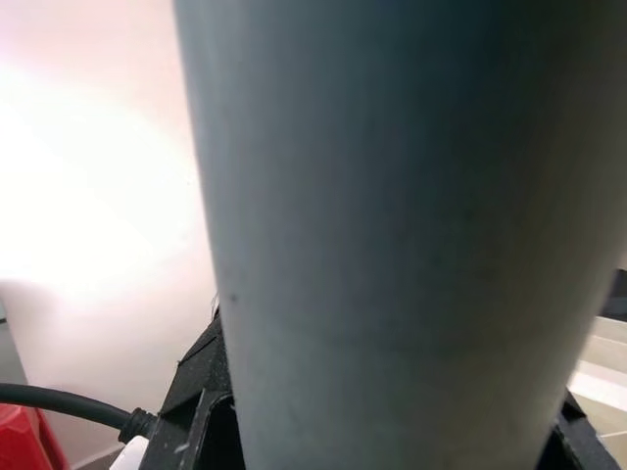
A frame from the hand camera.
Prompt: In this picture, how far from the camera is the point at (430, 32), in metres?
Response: Roughly 0.035 metres.

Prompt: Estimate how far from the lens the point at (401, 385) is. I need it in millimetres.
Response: Roughly 51 millimetres.

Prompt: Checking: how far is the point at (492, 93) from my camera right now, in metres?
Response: Roughly 0.037 metres.

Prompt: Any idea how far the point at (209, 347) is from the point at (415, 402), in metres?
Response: Roughly 0.040 metres.

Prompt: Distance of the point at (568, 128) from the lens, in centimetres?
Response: Roughly 3.9 centimetres.

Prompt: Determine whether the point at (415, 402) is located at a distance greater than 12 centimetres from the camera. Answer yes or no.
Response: No.

